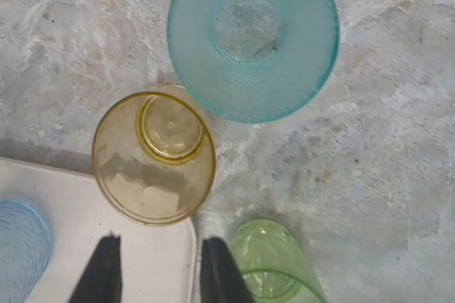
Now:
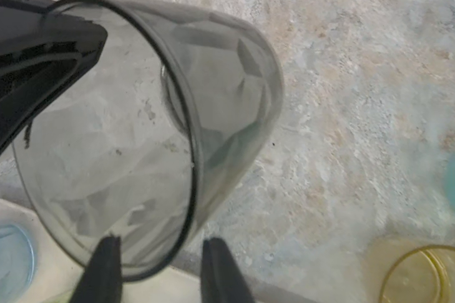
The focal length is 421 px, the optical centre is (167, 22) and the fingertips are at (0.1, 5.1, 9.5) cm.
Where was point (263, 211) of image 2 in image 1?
[49, 87]
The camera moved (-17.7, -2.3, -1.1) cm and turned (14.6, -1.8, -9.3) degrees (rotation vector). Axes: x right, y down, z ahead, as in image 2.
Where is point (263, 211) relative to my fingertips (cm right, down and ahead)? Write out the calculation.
Match in image 1: (49, 87)
Lens distortion: small
Without the rotation = (49, 87) rotated by (-14.6, 1.8, 9.3) degrees = (37, 181)
Shift in x = 37 - 263 = -226 px
Pixels from centre = 37 - 167 = -130 px
Depth = (focal length × move right - pixels from centre × move ahead) / shift = (421 × (-17.7) - (-130) × (-1.1)) / (-226) = (-7451.7 - 143) / (-226) = -7594.7 / (-226) = 33.6 cm
Right of the camera ≈ 7.7 cm
Down from the camera ≈ 14.2 cm
From the fingertips = (right, down, depth) - fingertips = (7.7, 14.2, 33.6) - (0.1, 5.1, 9.5) = (7.6, 9.1, 24.1) cm
Would closing now pinch that exact spot? no
